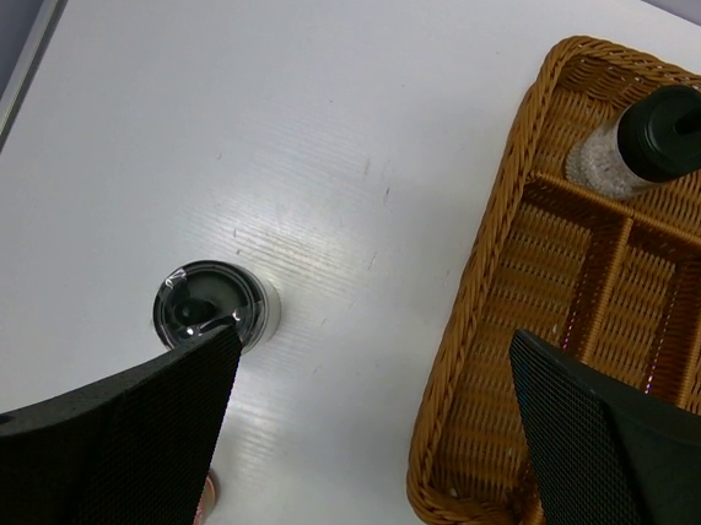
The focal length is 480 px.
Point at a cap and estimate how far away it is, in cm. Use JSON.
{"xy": [669, 131], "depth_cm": 31.5}
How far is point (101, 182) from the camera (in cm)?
38.1
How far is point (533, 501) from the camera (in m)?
0.361
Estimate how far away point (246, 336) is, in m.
0.282
